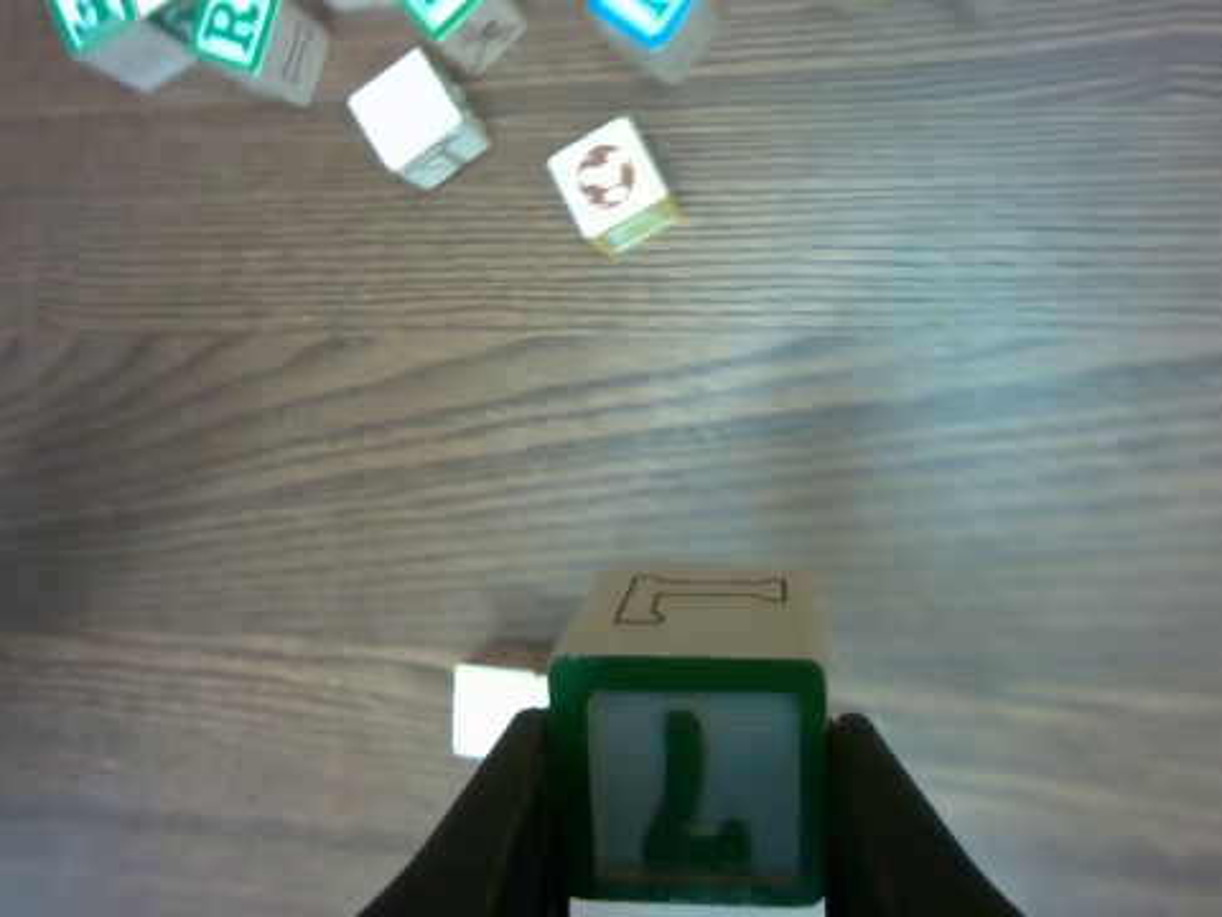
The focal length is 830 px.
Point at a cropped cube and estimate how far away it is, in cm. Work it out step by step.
Position in the image: (688, 671)
Endpoints: (554, 731), (824, 738)
Size in the image = √((824 - 554)² + (738 - 731)²) = 270 px
Actual size ≈ 2.7 cm
Depth = focal length · actual size / size in the image = 830 · 2.7 / 270 = 8.3 cm
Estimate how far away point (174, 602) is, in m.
0.330
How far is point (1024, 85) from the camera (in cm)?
28.1
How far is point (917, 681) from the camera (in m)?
0.289
